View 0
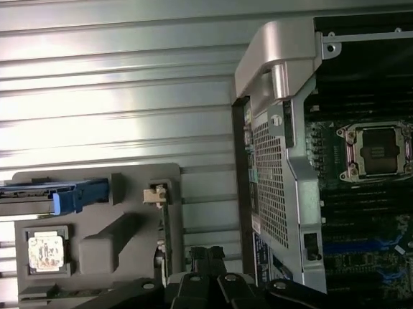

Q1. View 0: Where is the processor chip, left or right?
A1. Left.

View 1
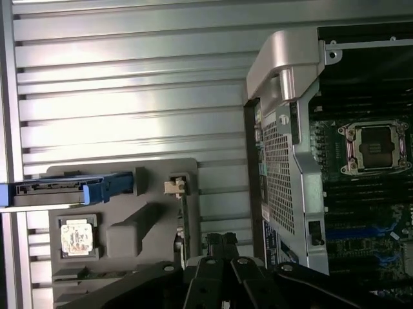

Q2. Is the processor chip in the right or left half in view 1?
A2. Left.

